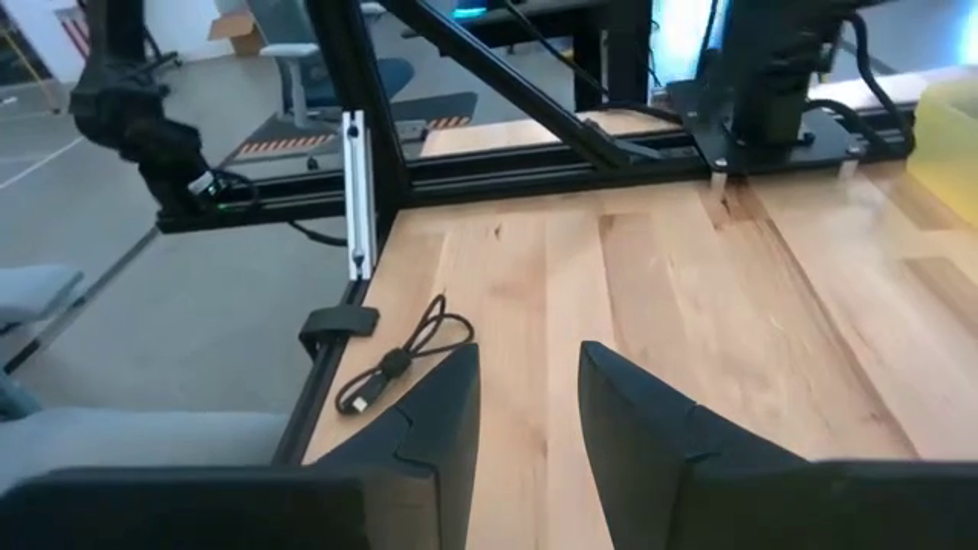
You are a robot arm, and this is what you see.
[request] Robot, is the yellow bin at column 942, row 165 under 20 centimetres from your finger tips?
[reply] no
